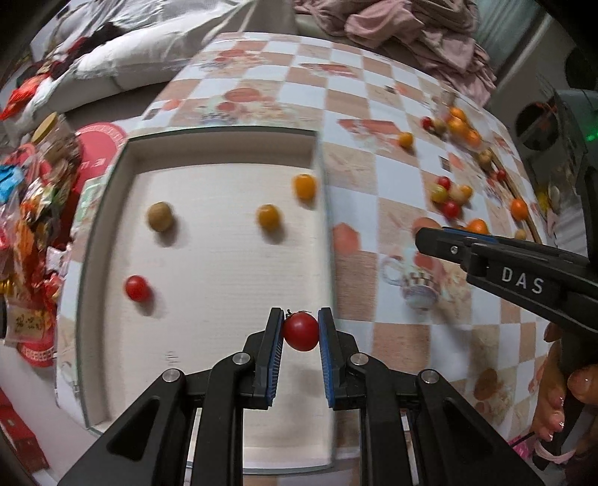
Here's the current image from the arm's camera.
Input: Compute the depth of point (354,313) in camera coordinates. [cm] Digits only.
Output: 19.1
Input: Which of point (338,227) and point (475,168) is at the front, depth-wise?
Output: point (338,227)
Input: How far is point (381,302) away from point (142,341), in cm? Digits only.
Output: 21.3
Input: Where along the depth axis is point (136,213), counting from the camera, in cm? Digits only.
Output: 18.6
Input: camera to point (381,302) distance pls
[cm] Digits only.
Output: 19.7
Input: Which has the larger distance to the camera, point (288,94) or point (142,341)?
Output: point (288,94)
